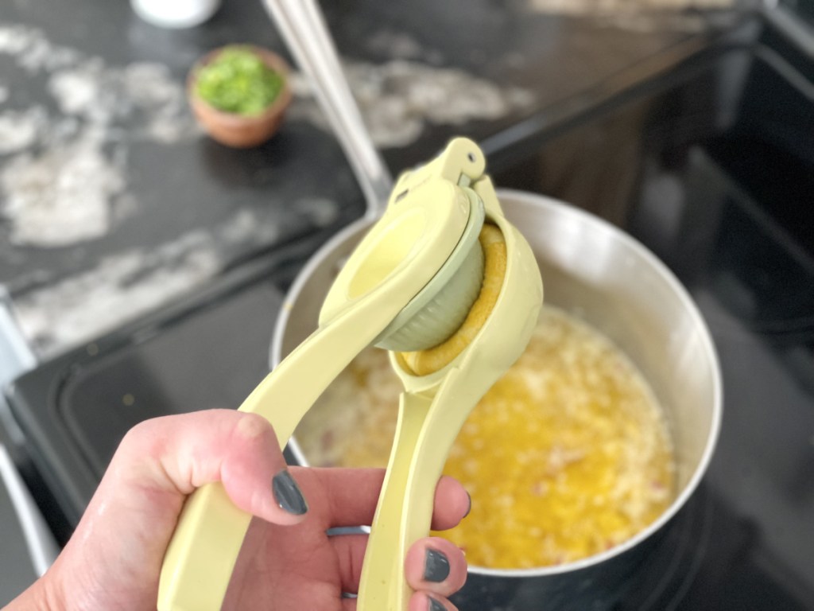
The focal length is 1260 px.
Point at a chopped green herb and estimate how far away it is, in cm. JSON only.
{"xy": [238, 82], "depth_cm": 97.0}
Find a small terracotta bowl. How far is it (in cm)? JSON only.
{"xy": [237, 122], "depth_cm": 96.0}
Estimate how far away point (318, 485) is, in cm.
75.2
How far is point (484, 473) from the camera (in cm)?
86.4
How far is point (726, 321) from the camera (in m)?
0.923
